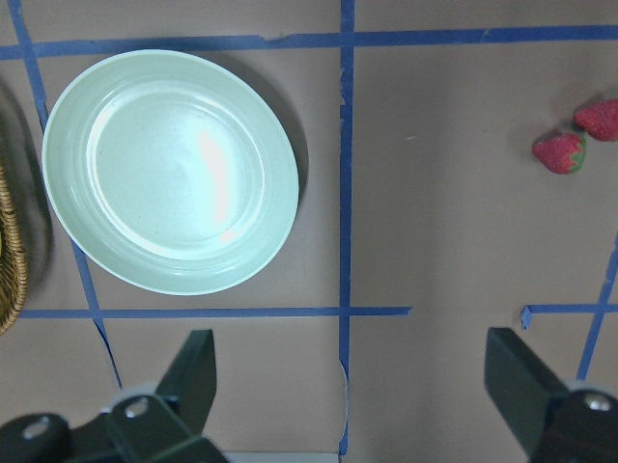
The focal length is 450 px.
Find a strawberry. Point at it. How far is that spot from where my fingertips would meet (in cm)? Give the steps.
Where the fingertips would meet: at (349, 339), depth ≈ 15.9 cm
Strawberry: at (561, 153), depth ≈ 33.2 cm
Ahead = object depth - fingertip depth = 33.2 - 15.9 = 17.3 cm
Right of the fingertips ≈ 16.9 cm
Down from the fingertips ≈ -9.5 cm
Distance = sqrt(ahead^2 + right^2 + down^2) = sqrt(17.3^2 + 16.9^2 + (-9.5)^2) = 26.0 cm
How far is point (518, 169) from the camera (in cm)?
36.4
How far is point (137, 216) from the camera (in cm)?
38.0
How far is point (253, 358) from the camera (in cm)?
45.0
